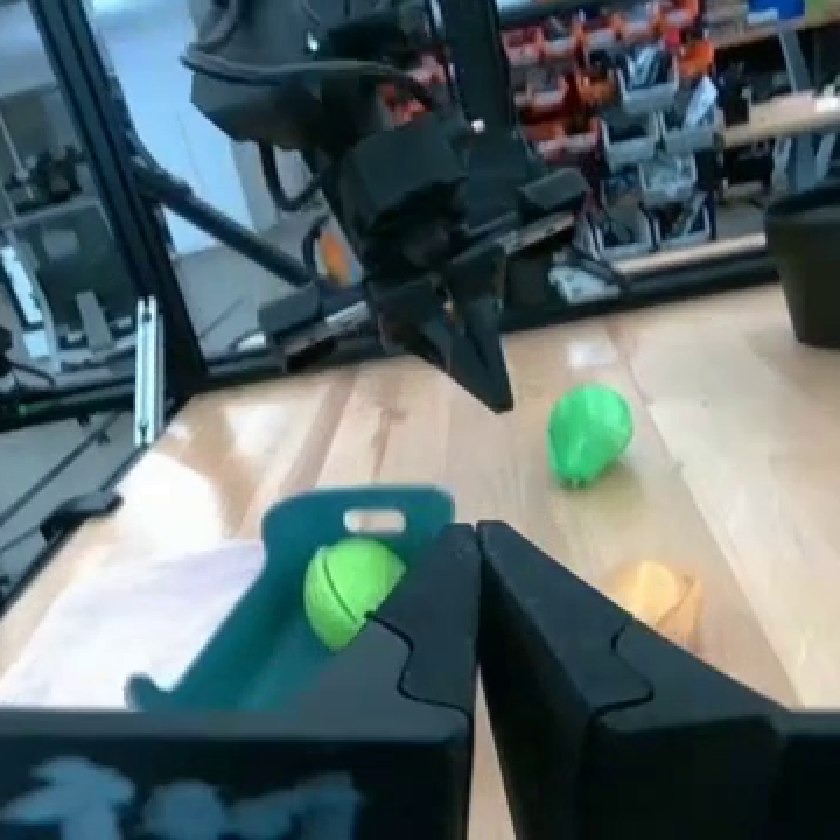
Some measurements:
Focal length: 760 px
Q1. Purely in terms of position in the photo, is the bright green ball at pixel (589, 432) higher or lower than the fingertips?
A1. In the photo, the bright green ball at pixel (589, 432) appears higher than the fingertips.

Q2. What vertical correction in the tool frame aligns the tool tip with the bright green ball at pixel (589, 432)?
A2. For the arm to point straight at the bright green ball at pixel (589, 432), its up/down shift in the gripper's own frame is 10.3 centimetres down.

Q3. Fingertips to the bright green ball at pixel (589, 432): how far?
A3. The distance separating the bright green ball at pixel (589, 432) from the fingertips is 34.3 centimetres.

